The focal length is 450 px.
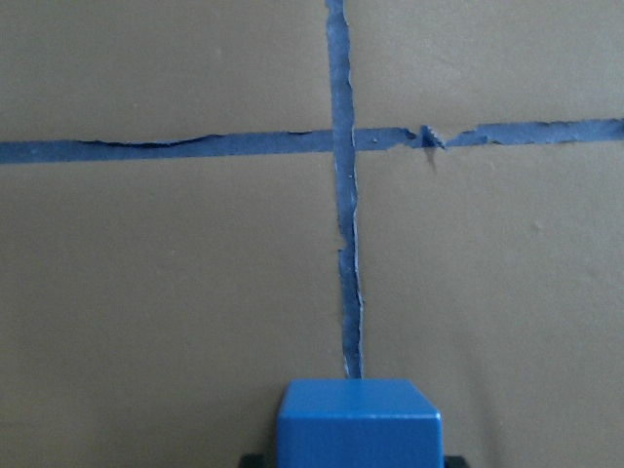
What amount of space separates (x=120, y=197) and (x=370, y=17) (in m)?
0.136

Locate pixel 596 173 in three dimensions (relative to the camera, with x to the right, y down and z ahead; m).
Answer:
(0.123, -0.026, 0.195)

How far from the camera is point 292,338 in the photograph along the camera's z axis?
0.613 feet

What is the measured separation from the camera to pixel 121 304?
188 mm

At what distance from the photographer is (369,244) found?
19.1 cm

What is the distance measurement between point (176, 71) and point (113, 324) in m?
0.112

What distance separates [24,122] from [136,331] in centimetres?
10.5

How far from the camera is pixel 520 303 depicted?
7.42 inches

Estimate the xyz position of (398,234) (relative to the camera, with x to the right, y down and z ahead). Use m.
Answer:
(0.036, 0.001, 0.192)

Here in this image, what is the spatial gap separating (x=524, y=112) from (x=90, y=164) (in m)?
0.191

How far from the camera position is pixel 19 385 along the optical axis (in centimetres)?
18.5

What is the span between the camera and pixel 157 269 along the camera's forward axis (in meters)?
0.190

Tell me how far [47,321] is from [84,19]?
134 mm

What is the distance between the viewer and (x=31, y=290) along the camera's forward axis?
189 millimetres

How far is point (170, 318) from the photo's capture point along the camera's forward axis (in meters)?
0.188

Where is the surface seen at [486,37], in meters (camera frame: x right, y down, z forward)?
(0.077, -0.087, 0.202)

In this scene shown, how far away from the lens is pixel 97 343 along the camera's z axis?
0.612ft

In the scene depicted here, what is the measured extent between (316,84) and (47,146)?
0.395ft
